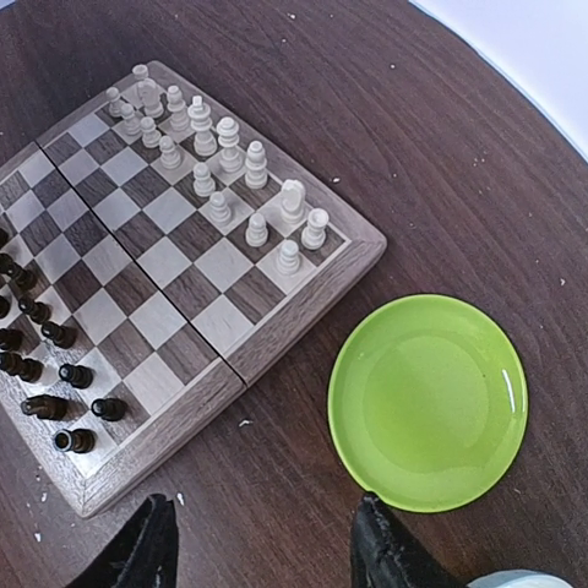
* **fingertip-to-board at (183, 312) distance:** 18.9 centimeters
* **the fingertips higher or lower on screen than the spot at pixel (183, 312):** lower
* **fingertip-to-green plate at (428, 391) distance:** 21.3 centimeters
